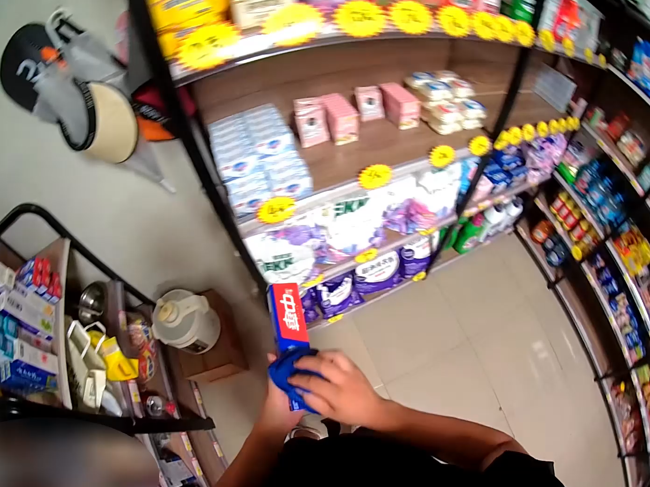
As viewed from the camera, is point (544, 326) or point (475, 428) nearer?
point (475, 428)

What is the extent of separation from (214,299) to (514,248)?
2149mm

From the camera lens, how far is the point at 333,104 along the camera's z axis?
0.778 m

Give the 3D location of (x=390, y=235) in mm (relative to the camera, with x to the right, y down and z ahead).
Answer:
(265, -33, 1132)

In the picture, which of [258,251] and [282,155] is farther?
[258,251]

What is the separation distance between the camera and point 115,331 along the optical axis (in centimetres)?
89.0

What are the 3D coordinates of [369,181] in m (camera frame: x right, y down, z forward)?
(0.117, -0.164, 0.739)

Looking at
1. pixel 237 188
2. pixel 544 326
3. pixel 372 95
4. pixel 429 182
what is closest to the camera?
pixel 237 188

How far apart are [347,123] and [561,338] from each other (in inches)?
89.93

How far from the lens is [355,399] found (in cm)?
35.7

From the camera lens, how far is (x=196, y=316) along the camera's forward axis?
115.5 centimetres

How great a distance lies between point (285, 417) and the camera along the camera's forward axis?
15.04 inches

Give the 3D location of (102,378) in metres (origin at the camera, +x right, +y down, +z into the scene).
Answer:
(-0.714, 0.425, 0.626)

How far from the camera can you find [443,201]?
1050 mm

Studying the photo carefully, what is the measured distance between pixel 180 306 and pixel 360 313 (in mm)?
1006

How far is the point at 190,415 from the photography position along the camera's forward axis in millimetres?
1255

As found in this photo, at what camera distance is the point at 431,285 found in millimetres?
1705

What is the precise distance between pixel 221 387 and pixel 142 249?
3.161 feet

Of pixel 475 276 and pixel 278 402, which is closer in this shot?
pixel 278 402

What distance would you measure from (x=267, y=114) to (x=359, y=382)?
0.701m

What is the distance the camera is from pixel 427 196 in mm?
1012

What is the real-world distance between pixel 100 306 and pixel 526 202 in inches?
101.99

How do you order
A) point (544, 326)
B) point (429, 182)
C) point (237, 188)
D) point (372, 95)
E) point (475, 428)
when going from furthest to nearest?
point (544, 326) → point (429, 182) → point (372, 95) → point (237, 188) → point (475, 428)
